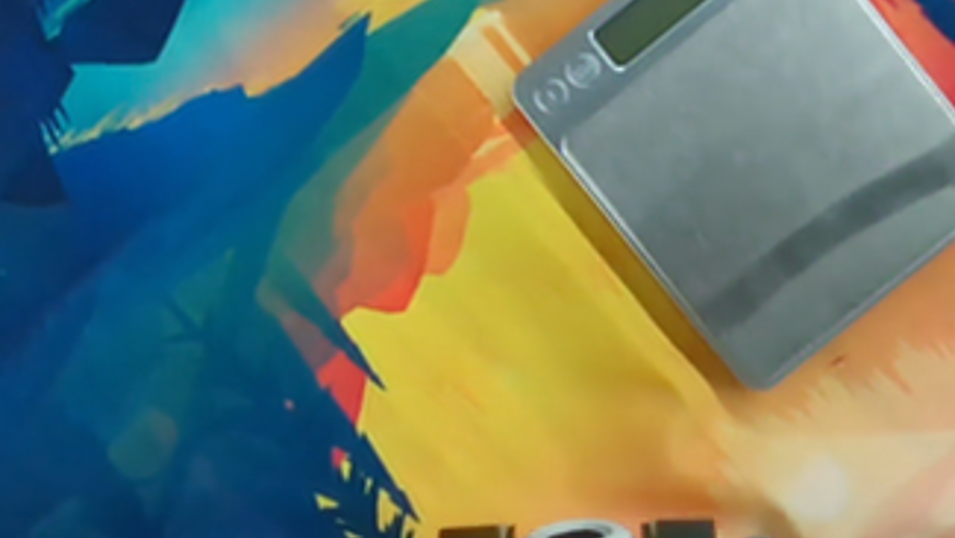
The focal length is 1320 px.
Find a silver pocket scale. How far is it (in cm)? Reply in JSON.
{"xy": [741, 116], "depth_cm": 42.0}
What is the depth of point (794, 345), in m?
0.426
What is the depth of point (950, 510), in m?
0.442
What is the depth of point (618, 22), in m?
0.419
